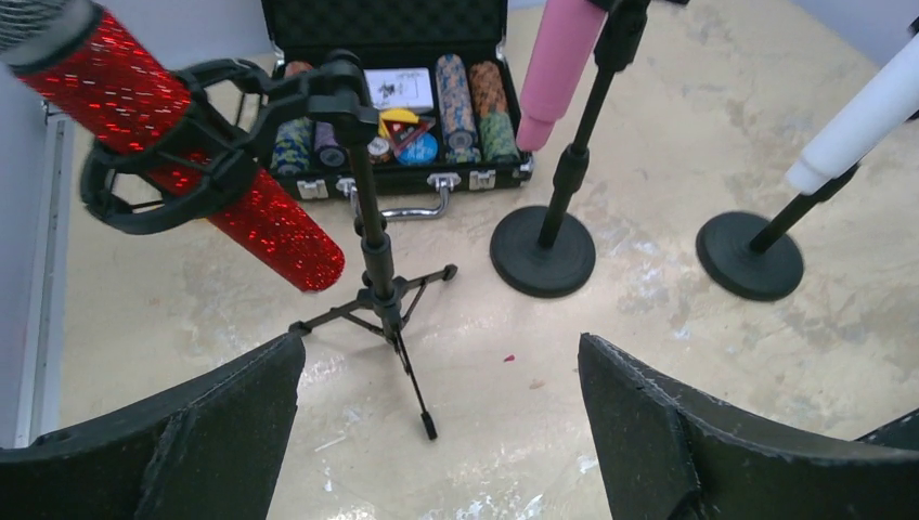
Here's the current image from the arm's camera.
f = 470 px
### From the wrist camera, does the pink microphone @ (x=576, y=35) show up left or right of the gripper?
right

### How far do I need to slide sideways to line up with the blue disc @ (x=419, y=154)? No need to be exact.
left by 4 centimetres

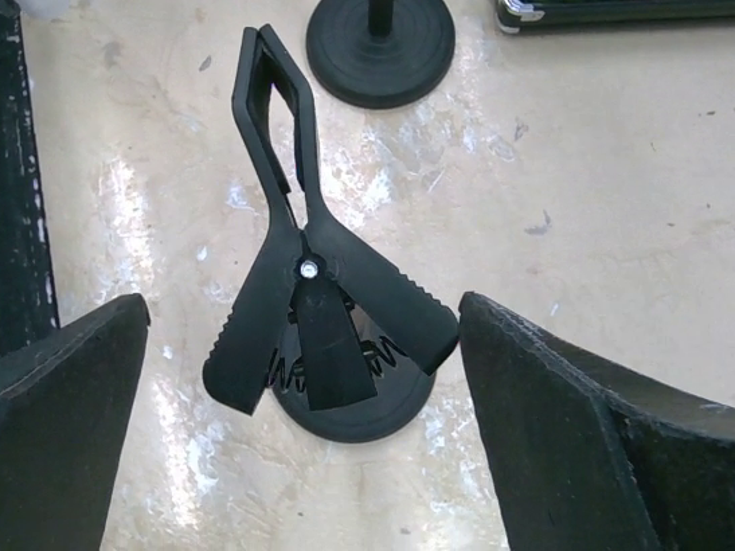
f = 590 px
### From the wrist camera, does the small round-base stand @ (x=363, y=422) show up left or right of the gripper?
right

